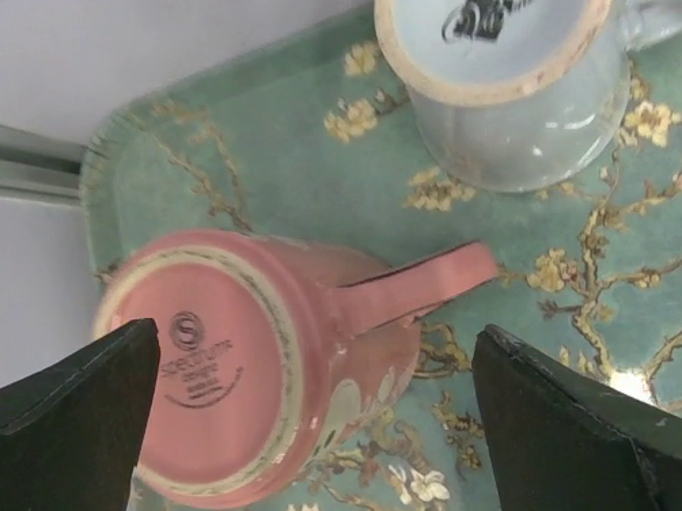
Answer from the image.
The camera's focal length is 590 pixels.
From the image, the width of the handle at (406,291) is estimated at 16 millimetres.
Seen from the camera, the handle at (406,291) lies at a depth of 189 millimetres.
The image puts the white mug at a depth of 164 millimetres.
